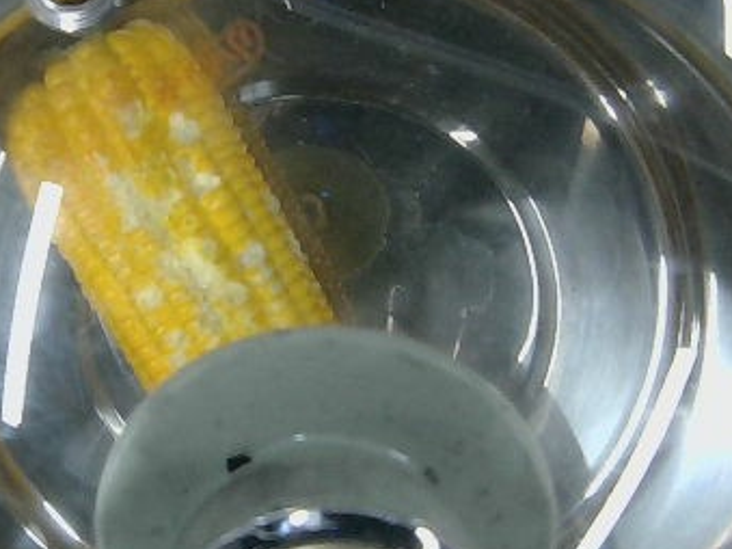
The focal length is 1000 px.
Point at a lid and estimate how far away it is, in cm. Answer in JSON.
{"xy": [493, 50], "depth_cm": 24.6}
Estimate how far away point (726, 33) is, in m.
0.173
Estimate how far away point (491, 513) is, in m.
0.151
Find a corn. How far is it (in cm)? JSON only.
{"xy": [178, 240], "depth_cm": 21.5}
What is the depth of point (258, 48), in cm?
25.4
